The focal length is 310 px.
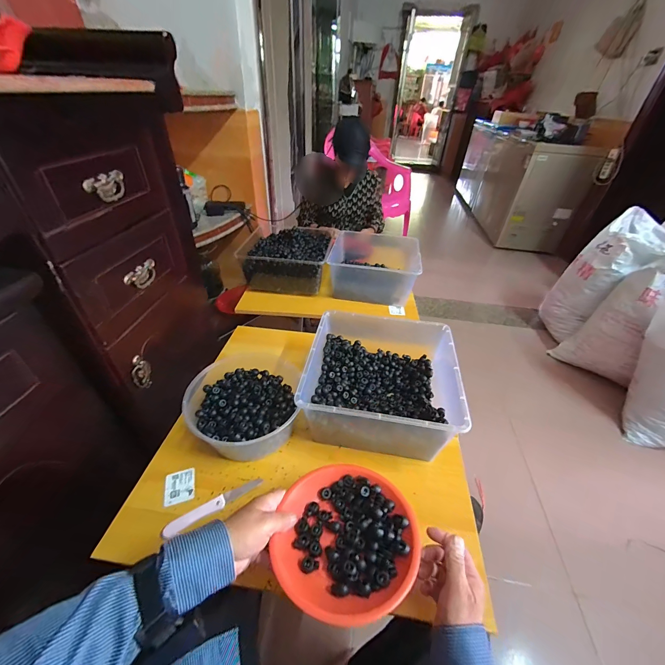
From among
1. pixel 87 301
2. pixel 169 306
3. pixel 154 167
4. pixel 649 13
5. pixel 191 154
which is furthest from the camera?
pixel 649 13

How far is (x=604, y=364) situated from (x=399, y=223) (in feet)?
4.814

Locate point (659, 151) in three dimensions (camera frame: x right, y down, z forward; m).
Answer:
(1.606, -0.892, 1.505)

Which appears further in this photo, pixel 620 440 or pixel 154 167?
pixel 620 440

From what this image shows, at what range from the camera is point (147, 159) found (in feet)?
1.979

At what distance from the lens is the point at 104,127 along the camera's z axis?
50.1 centimetres

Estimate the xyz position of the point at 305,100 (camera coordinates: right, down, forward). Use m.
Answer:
(-0.171, -1.466, 1.939)

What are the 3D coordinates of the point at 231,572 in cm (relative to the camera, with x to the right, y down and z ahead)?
(-11.5, 27.4, 35.0)

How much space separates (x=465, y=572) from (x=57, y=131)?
2.669 feet

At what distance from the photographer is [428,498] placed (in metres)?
0.539

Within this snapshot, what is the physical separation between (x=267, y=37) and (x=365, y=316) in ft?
6.528

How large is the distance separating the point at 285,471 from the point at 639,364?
137.4cm

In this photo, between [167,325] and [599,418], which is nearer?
[167,325]

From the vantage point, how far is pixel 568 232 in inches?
89.43

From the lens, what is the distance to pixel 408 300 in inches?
39.97

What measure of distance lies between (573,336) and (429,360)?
1.112 metres

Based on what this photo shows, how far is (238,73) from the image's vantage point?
1.199 metres

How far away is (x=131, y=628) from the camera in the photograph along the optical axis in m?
0.296

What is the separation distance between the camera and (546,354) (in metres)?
1.512

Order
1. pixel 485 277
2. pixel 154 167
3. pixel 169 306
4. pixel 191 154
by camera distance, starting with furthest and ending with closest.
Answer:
pixel 485 277, pixel 191 154, pixel 169 306, pixel 154 167

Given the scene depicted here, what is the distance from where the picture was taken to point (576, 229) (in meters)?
2.185

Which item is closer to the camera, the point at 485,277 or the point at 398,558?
the point at 398,558

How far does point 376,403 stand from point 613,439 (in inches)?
45.41
